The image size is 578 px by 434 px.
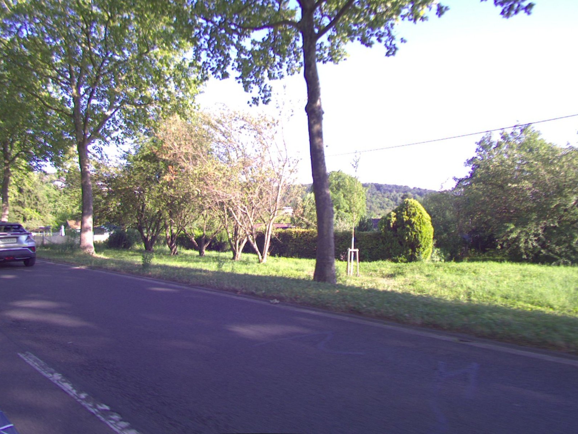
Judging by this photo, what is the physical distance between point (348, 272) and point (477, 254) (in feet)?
72.9

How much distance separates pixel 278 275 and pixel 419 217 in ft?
33.9

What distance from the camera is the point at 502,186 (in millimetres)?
27510

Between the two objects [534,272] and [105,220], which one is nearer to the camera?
[534,272]

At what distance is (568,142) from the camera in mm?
27367

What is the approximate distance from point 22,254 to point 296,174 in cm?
1826

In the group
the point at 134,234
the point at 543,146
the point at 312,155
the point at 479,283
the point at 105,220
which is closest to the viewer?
the point at 312,155

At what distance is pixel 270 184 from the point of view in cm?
2360

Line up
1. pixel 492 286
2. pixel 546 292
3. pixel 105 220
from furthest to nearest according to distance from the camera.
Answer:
pixel 105 220
pixel 492 286
pixel 546 292

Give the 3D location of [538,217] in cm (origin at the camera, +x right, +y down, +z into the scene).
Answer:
(1627, 5, 2494)

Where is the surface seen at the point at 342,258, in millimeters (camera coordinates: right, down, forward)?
(3819, 2908, 26639)

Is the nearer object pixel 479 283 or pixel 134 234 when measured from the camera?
pixel 479 283

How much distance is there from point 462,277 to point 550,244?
46.5ft

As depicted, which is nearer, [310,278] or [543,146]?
[310,278]

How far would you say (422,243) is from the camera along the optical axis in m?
23.0

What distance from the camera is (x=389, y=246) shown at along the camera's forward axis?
24121mm

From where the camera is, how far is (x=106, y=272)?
10.1 m

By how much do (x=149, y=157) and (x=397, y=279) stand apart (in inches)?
724

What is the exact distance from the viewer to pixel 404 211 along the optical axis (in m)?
23.9

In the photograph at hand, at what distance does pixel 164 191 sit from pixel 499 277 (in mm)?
20549

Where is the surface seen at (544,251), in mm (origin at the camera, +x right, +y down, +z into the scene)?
(18296, 2407, 27364)

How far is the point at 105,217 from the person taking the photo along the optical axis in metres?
30.7

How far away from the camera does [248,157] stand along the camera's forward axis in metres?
23.3
